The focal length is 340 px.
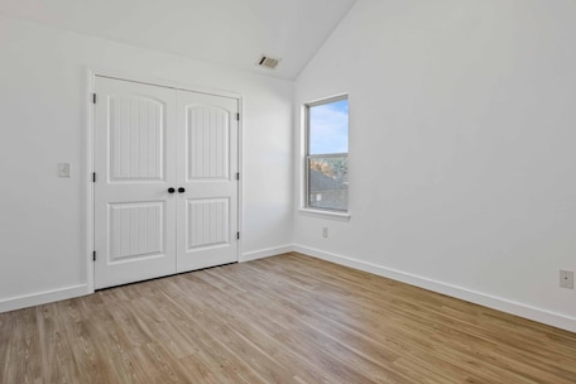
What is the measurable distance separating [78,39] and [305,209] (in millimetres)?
2980

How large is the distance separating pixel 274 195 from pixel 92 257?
2094 millimetres

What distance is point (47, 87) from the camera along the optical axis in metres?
2.94

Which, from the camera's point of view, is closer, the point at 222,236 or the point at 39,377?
the point at 39,377

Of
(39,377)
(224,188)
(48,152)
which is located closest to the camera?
(39,377)

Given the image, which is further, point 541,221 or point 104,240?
point 104,240

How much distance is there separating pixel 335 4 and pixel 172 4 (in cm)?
172

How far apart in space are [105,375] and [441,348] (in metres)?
1.95

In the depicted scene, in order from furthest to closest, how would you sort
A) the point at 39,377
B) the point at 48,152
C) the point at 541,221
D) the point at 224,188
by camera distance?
the point at 224,188, the point at 48,152, the point at 541,221, the point at 39,377

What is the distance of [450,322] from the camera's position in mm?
2440

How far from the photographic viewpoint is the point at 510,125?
2.50 m

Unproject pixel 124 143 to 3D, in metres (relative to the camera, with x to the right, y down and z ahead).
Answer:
(-1.56, -0.48, 3.34)

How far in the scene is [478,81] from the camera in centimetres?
267

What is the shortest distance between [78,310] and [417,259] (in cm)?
294

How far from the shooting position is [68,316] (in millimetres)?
2743

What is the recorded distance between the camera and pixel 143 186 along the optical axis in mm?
3468

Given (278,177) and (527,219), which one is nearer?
(527,219)

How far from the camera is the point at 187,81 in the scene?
366cm

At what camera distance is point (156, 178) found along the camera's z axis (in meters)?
3.55

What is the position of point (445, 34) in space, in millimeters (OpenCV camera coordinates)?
(1418, -1416, 2871)

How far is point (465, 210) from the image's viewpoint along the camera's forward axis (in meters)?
2.81

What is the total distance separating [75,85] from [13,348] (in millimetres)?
2069

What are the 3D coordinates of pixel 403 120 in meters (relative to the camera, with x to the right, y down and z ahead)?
(1.16, -0.71, 3.24)
